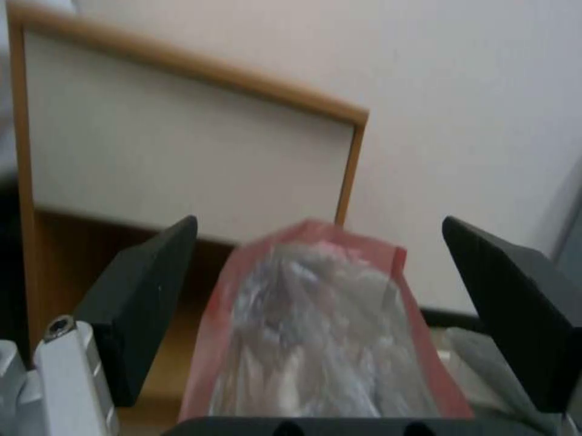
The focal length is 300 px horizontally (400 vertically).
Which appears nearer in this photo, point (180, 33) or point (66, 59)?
point (66, 59)

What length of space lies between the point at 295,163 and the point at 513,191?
775mm

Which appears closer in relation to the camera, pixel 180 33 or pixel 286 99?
pixel 286 99

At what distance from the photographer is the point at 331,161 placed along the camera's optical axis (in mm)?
384

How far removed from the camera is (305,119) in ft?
1.183

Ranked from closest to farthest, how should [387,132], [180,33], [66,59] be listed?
1. [66,59]
2. [180,33]
3. [387,132]

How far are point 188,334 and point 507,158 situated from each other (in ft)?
2.848

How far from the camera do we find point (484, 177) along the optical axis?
81.5 cm

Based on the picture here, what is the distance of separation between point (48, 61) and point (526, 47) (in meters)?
0.943

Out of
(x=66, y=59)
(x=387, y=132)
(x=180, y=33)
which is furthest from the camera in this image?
(x=387, y=132)

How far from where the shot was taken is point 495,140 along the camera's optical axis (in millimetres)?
788

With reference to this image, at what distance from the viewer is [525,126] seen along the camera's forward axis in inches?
30.98

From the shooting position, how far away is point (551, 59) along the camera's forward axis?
742 millimetres

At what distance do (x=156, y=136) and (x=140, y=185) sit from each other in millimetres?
52

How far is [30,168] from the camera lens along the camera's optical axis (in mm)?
339

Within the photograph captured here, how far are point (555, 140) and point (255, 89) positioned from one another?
900 millimetres

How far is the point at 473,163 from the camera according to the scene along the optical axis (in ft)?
2.618

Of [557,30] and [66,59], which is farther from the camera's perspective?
[557,30]

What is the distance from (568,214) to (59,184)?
1225 mm

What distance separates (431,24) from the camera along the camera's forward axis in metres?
0.681

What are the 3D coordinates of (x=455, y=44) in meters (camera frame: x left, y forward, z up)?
(-0.384, 0.701, 0.309)

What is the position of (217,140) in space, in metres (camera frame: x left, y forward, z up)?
(0.089, 0.356, 0.070)

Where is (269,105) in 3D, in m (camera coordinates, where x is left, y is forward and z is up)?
(0.027, 0.349, 0.099)
